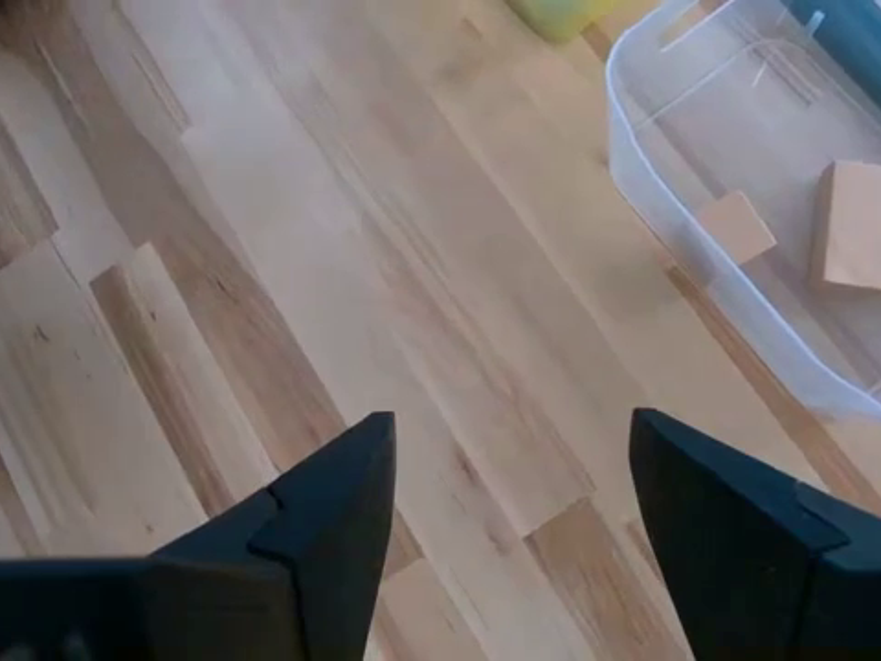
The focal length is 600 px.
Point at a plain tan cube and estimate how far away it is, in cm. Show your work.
Location: (858, 184)
Endpoints: (849, 286), (861, 164)
Span in the image = √((861 - 849)² + (286 - 164)²) = 123 px
Actual span ≈ 6.0 cm
Depth = focal length × actual span / span in the image = 600 × 6.0 / 123 = 29.3 cm
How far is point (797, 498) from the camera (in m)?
0.07
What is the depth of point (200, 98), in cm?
35.1
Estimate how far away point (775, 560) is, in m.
0.06
